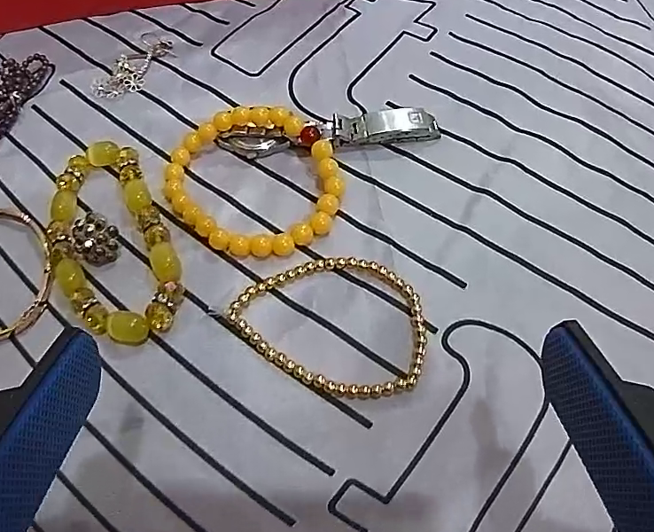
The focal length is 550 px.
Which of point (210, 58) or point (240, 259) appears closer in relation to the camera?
point (240, 259)

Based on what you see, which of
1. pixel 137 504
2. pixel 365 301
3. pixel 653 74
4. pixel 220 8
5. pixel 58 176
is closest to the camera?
pixel 137 504

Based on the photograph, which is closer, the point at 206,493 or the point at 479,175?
the point at 206,493

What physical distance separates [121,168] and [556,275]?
0.166m

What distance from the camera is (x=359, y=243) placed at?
189 millimetres

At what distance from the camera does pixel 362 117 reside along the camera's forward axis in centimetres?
21.3

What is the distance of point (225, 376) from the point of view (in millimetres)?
167

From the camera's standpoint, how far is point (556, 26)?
0.786 feet

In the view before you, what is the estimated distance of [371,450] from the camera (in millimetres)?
154

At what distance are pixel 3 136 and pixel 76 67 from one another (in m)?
0.051

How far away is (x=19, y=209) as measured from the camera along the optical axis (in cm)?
19.8

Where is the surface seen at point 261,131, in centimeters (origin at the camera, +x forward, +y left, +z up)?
(20.7, 2.5, 5.2)

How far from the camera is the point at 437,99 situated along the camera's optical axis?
219 mm

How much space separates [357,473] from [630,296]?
0.361ft

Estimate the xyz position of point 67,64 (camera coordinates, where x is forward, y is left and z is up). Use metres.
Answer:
(0.239, 0.130, 0.097)

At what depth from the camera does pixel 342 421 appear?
0.159 meters

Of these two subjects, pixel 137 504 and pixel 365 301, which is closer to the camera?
pixel 137 504

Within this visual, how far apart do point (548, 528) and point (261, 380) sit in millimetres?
98

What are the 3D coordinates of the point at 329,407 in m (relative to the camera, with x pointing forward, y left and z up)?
(0.162, -0.001, -0.043)

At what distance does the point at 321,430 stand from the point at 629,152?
0.538 ft

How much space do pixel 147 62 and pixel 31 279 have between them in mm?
115

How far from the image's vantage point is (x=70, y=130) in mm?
217

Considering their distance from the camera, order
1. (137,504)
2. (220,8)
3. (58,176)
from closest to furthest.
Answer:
(137,504)
(58,176)
(220,8)
